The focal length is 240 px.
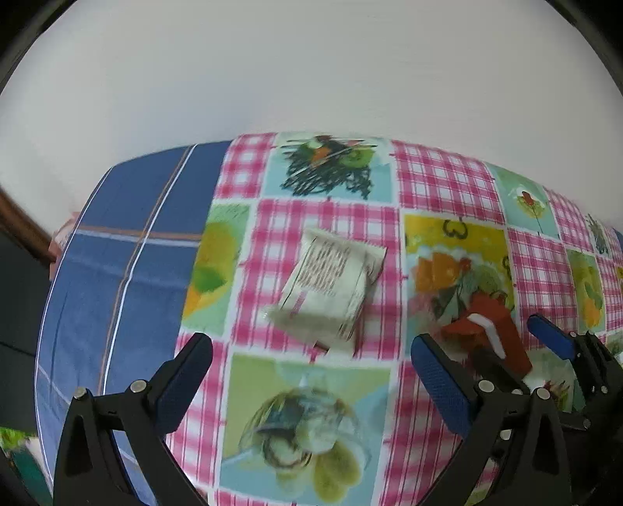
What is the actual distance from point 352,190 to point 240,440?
8.78 inches

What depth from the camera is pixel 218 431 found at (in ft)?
0.450

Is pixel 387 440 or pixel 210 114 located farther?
pixel 210 114

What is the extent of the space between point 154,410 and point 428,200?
0.237 m

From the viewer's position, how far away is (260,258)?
0.189m

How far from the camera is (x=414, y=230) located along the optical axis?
187 millimetres

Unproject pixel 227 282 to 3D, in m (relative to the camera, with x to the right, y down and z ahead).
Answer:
(-0.066, 0.012, 0.184)

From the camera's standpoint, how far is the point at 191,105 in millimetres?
213

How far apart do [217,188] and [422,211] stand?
0.637ft

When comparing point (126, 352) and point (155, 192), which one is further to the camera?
point (155, 192)

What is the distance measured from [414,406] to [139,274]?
271mm

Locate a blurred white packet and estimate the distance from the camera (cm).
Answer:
(331,287), 15.5 cm

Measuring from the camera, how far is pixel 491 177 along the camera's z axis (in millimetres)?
203

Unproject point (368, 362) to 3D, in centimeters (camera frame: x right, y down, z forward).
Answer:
(4.0, 6.6, 15.5)

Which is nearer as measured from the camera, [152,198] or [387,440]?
[387,440]

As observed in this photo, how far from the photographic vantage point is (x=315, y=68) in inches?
6.71

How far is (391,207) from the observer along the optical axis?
19.5 centimetres

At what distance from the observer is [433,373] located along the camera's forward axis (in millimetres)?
84
